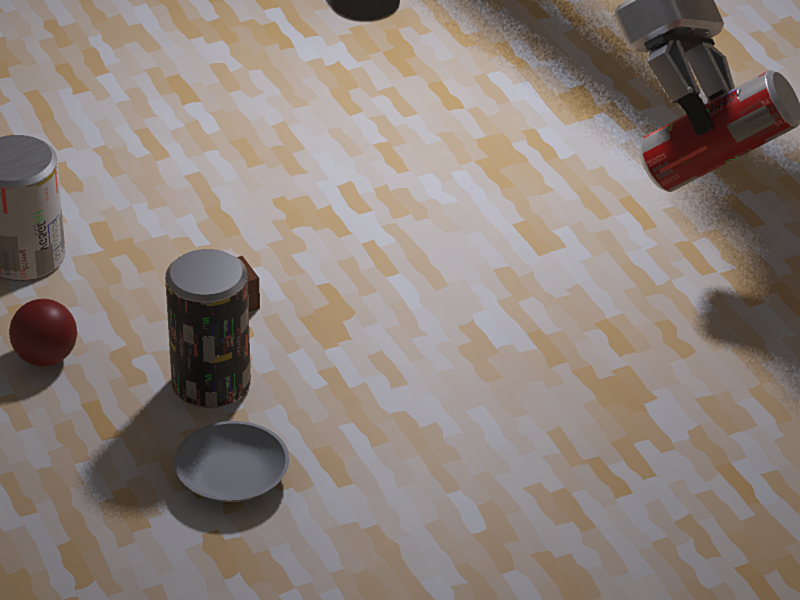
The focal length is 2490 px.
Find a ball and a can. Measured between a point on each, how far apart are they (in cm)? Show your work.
Ball: at (43, 332), depth ~ 205.3 cm
Can: at (730, 136), depth ~ 207.1 cm
Offset in the image plane ~ 59.3 cm
Depth offset = 207.1 - 205.3 = 1.8 cm
Total distance = sqrt(offset in the image plane**2 + depth offset**2) = sqrt(59.3**2 + 1.8**2) = 59.3 cm
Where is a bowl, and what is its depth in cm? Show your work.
Position in the image: (231, 461)
Edge pixels: (174, 461), (288, 461)
Apparent span = 288 - 174 = 114 px
True span ~ 9.1 cm
Depth = focal length * true span / apparent span = 2490 * 9.1 / 114 = 198.8 cm
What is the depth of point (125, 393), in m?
2.07
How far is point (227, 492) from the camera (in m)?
1.97
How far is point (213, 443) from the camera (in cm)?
200.9
